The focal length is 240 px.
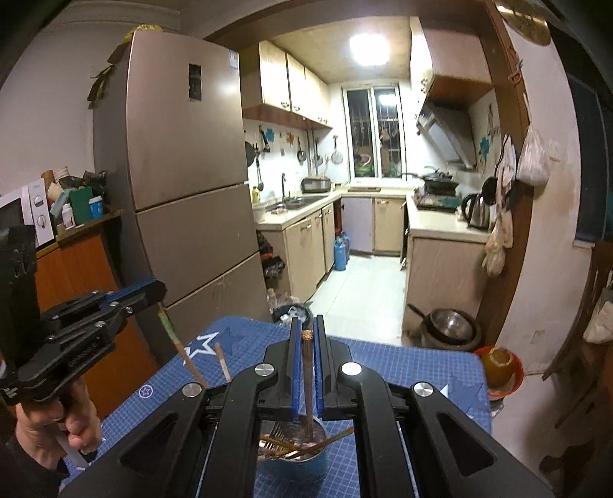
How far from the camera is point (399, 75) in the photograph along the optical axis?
2066 mm

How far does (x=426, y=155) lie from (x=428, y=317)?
228.4 centimetres

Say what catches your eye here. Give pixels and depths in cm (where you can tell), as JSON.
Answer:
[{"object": "fridge", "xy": [184, 191], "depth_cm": 72.9}, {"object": "blue mat", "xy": [402, 367], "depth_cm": 46.3}, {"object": "metal pot", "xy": [448, 327], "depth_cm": 116.1}, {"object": "loose chopstick", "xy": [223, 367]}, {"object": "orange bowl", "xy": [498, 367]}]

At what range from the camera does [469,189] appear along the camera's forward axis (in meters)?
1.536

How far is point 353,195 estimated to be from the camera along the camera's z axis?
8.716 ft

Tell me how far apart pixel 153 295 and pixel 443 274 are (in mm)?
1394

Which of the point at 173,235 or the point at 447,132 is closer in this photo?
the point at 173,235

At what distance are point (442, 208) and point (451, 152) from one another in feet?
1.829

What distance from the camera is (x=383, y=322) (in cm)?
170.2

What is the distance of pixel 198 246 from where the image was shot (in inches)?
32.34

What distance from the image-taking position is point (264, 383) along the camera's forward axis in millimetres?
69

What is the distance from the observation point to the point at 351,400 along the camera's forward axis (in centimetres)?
6.3

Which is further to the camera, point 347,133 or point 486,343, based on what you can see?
point 347,133

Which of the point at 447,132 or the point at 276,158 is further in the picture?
the point at 276,158

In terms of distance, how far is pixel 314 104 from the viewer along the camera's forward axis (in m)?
2.159

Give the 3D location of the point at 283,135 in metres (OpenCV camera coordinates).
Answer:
(-0.250, -1.435, 2.414)

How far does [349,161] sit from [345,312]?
2092 millimetres

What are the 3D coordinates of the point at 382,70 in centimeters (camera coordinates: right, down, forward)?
(90.5, -222.8, 198.1)
